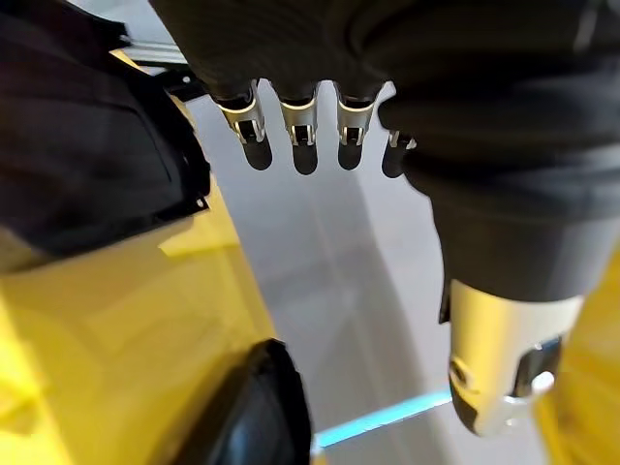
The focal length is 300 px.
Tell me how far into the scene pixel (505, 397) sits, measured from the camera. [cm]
About 8.0 cm
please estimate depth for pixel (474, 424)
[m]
About 0.091 m
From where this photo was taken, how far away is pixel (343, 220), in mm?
About 742 mm
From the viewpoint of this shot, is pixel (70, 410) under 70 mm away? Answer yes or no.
No
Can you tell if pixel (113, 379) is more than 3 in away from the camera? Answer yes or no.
Yes
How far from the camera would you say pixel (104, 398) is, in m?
About 0.174 m
